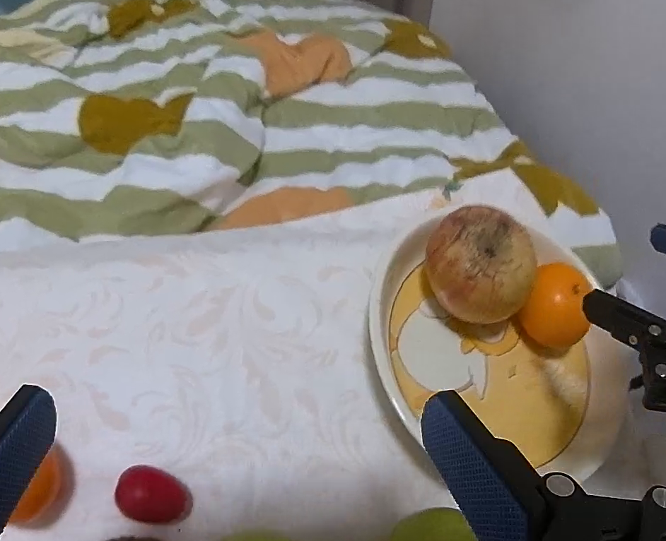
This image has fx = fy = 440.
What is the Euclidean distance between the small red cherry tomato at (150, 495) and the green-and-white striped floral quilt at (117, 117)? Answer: 0.552 m.
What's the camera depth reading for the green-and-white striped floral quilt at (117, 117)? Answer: 0.548 m.
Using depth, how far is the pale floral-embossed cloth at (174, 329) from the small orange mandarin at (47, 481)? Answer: 0.116 m.
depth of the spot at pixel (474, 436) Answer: 0.091 m.
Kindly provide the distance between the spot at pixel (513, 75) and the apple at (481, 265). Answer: 0.902 m.
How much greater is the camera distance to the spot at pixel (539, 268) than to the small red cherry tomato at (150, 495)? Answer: 0.105 m.
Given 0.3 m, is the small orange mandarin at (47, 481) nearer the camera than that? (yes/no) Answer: Yes.
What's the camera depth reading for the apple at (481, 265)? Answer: 0.238 m.
